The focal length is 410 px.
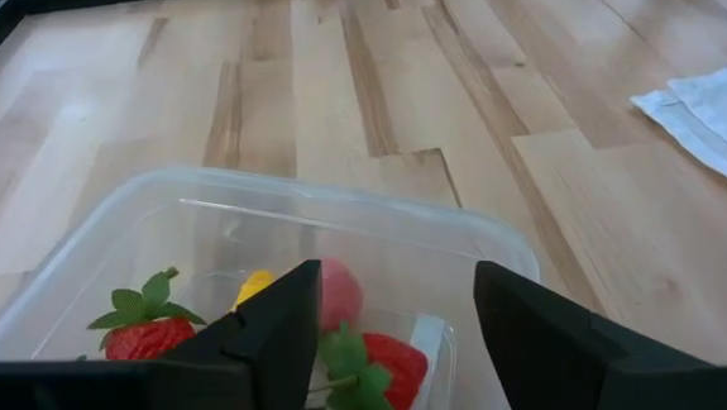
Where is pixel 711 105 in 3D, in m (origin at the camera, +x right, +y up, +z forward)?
(0.226, 0.065, 0.264)

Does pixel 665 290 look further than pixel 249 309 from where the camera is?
Yes

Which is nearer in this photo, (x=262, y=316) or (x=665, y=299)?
(x=262, y=316)

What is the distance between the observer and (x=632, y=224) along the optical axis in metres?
0.218

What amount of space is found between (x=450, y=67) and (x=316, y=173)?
0.484 ft

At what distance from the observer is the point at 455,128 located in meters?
0.278

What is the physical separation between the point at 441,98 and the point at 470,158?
6.6cm

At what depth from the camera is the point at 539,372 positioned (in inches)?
2.94

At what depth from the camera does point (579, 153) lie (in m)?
0.253

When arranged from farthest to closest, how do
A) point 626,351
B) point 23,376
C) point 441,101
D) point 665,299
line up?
point 441,101
point 665,299
point 626,351
point 23,376

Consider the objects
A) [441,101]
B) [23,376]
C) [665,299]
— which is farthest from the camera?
[441,101]

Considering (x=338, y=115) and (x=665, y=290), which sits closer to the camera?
(x=665, y=290)

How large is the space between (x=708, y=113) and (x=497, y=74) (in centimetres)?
13.7

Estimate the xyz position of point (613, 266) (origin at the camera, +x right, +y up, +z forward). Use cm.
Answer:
(12.6, -3.1, 20.4)

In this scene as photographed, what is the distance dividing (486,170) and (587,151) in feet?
0.214

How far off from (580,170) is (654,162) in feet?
0.146

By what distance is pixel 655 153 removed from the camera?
0.248 meters

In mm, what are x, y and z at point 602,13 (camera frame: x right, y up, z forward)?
(206, 165, 350)

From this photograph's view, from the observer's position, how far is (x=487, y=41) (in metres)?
0.345

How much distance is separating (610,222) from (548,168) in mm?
47

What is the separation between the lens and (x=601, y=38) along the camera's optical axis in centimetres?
32.7

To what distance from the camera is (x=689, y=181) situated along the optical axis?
0.233 m

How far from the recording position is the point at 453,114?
0.947ft
